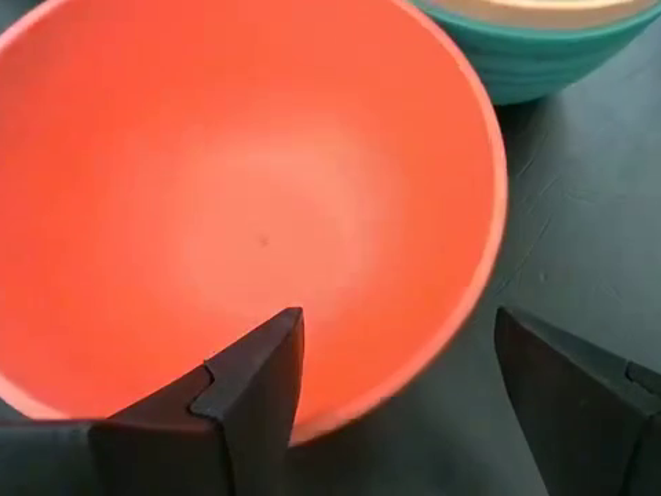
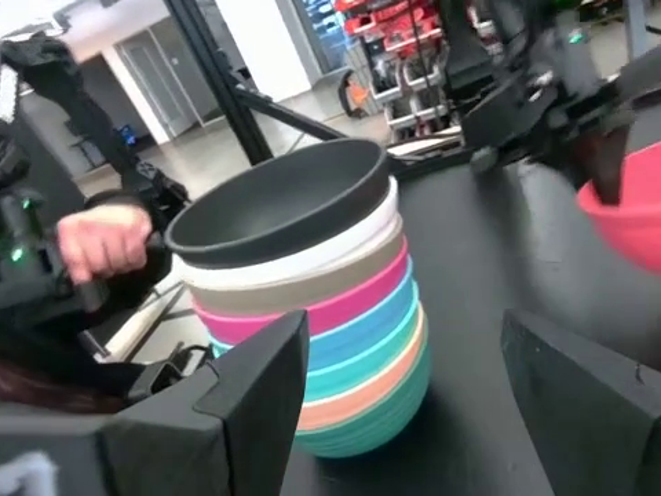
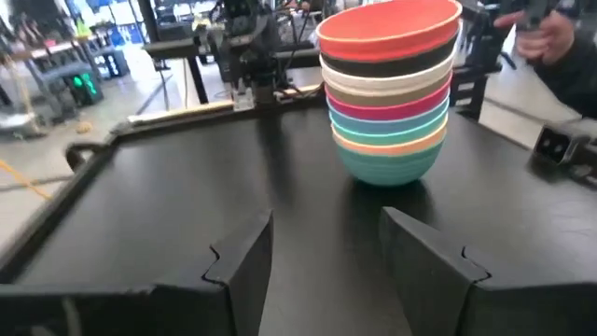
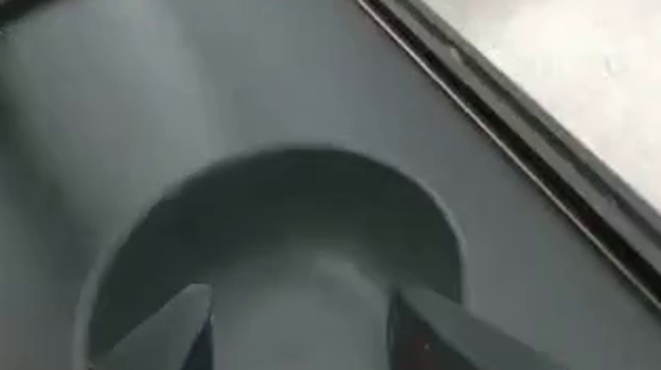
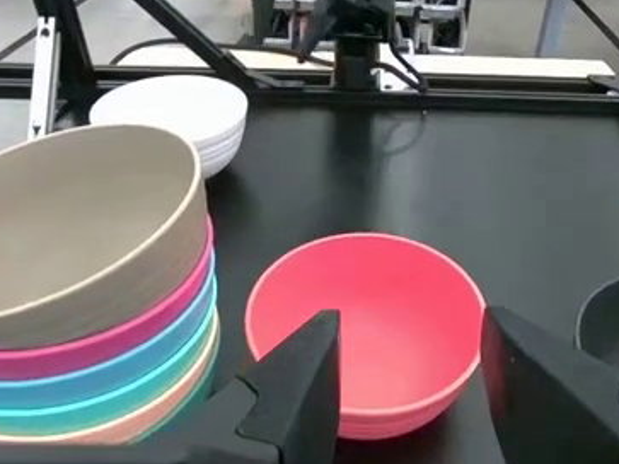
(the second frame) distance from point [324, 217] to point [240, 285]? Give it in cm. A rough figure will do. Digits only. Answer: 6
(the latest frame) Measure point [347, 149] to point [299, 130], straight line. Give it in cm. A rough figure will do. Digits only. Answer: 7
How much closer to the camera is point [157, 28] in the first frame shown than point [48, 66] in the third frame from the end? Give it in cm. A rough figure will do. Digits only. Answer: 408
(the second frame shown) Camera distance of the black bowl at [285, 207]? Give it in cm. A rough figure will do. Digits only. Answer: 35
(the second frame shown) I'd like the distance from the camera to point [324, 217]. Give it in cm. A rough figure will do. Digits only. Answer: 22
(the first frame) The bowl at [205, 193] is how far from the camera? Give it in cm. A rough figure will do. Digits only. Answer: 18
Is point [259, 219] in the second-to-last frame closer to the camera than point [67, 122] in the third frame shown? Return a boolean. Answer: true
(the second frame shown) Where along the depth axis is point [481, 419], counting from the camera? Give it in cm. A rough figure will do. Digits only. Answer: 32
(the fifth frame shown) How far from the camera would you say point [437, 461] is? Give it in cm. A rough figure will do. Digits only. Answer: 34
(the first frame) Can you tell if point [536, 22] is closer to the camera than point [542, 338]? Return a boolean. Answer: false
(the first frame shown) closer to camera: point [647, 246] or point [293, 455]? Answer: point [293, 455]
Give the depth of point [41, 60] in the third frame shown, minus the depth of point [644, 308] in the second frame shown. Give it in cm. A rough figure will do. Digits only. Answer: 381
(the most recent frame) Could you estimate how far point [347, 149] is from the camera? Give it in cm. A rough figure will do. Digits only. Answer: 63
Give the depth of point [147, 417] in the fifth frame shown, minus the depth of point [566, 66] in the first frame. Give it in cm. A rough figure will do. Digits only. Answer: 13
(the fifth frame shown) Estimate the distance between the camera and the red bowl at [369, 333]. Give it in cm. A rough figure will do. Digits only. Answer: 39
